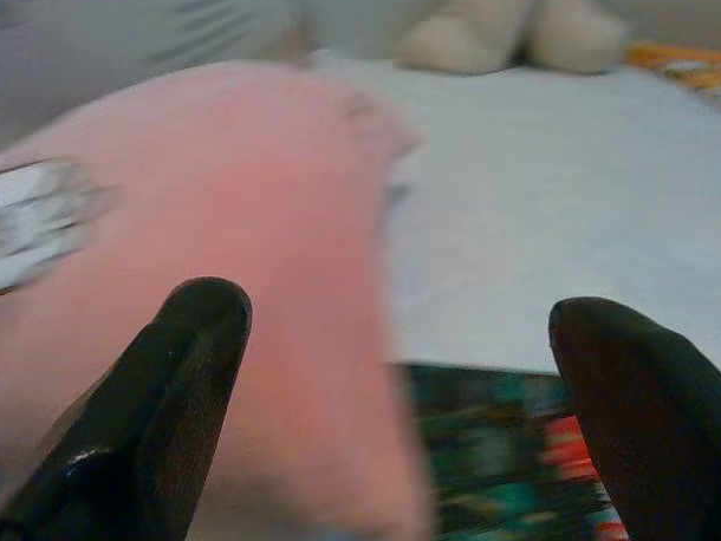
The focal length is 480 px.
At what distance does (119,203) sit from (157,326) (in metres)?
0.16

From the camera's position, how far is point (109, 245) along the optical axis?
7.68 inches

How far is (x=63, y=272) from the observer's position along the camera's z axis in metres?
0.19

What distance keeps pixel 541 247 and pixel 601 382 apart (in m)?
0.38

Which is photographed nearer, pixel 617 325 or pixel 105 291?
pixel 617 325

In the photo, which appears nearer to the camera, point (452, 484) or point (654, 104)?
point (452, 484)

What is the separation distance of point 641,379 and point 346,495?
131mm

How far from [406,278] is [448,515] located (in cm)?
20.1

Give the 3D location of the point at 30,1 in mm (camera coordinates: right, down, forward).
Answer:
(-261, -212, 374)

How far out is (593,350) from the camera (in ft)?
0.28

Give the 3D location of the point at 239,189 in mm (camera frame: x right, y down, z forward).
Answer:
(-59, -40, 234)

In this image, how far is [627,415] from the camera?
7.6cm

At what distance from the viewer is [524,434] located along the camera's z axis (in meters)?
0.26

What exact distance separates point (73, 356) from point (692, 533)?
0.602ft

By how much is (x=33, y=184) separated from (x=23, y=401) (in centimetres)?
10.1

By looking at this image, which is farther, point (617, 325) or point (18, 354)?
point (18, 354)

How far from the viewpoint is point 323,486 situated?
174 mm

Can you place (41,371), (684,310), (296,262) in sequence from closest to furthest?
(41,371) < (296,262) < (684,310)

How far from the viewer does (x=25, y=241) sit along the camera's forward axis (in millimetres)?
194

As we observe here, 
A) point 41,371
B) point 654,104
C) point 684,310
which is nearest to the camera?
point 41,371

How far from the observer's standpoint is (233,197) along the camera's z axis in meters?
0.23

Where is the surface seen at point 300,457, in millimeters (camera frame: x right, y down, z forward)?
(-21, 67, 172)

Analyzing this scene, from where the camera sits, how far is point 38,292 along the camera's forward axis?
0.18m
